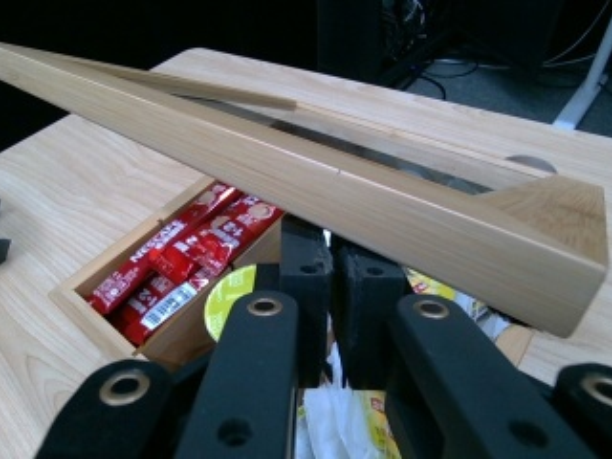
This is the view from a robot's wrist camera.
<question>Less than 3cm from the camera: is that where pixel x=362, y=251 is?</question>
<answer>No</answer>
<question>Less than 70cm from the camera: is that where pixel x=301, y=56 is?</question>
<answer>No</answer>
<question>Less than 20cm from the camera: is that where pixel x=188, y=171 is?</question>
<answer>No</answer>
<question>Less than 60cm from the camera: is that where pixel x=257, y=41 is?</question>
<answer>No</answer>
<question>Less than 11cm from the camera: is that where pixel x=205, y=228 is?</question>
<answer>No</answer>
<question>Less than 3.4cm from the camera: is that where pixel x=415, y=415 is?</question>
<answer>No</answer>
